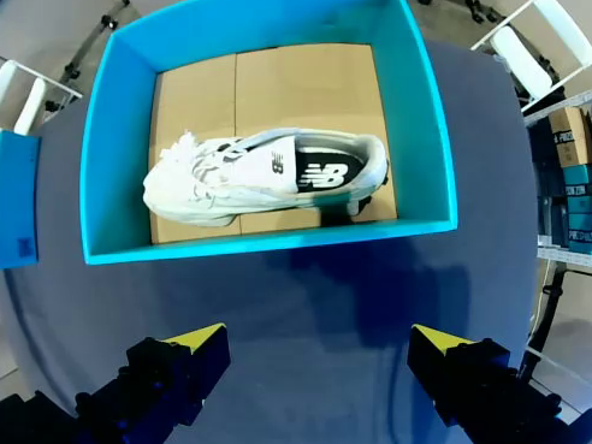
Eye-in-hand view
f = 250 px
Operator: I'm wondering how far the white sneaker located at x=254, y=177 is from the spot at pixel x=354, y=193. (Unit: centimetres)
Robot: It's about 9.4 cm.
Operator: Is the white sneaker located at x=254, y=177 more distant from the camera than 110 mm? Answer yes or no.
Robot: yes
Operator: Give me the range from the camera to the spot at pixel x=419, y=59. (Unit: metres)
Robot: Maybe 0.194 m.
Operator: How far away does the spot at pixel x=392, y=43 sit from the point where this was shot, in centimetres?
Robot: Maybe 24.4 cm.
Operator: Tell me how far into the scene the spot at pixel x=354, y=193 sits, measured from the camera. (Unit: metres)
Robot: Maybe 0.232 m.
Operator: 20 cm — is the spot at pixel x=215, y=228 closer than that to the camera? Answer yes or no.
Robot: no
